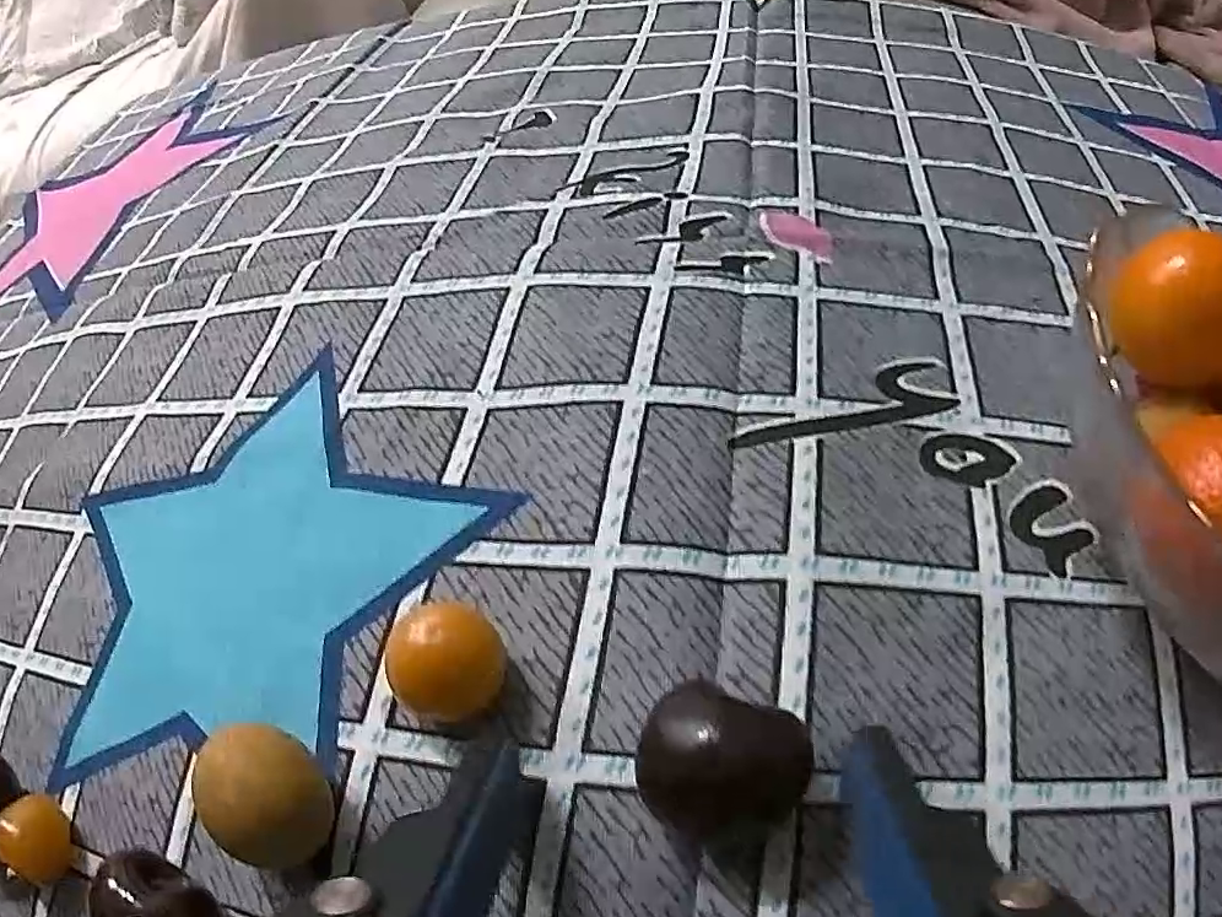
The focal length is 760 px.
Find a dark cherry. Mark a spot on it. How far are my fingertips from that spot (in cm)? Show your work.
Where the fingertips would meet: pixel (684, 769), depth: about 12.9 cm
Dark cherry: pixel (719, 765), depth: about 10.8 cm
Ahead = object depth - fingertip depth = 10.8 - 12.9 = -2.1 cm
Right of the fingertips: about 0.5 cm
Down from the fingertips: about -0.6 cm
Total distance = sqrt(ahead^2 + right^2 + down^2) = sqrt((-2.1)^2 + 0.5^2 + (-0.6)^2) = 2.2 cm
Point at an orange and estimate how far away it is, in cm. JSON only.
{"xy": [1183, 306], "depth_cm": 11.9}
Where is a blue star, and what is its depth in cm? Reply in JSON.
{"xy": [242, 571], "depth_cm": 15.5}
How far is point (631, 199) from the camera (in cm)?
21.9
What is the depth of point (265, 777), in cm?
10.9
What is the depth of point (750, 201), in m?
0.214
